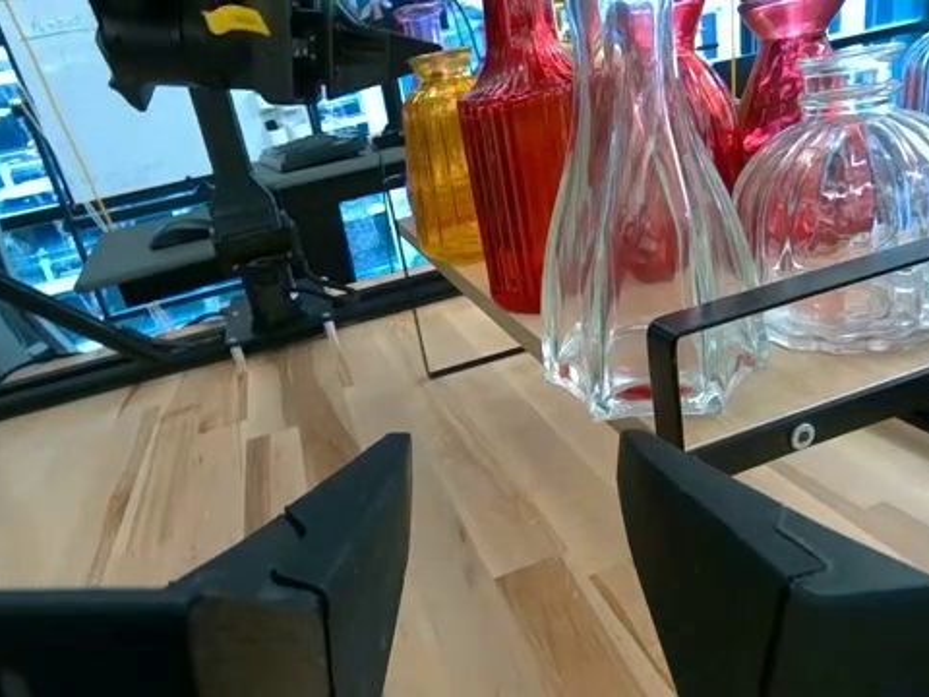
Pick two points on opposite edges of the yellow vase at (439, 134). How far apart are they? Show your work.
True size ≈ 11.2 cm
Edges: (436, 54), (445, 261)
Size in the image = √((445 − 436)² + (261 − 54)²) = 207 px
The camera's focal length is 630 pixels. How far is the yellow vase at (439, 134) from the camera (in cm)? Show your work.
Depth = focal length × true size ÷ size in the image = 630 × 11.2 ÷ 207 = 34.1 cm
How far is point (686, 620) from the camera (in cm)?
8.1
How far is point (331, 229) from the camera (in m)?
1.155
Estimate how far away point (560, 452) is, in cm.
43.1
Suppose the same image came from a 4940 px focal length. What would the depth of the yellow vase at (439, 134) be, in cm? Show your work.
Depth = focal length × true size ÷ size in the image = 4940 × 11.2 ÷ 207 = 267.3 cm
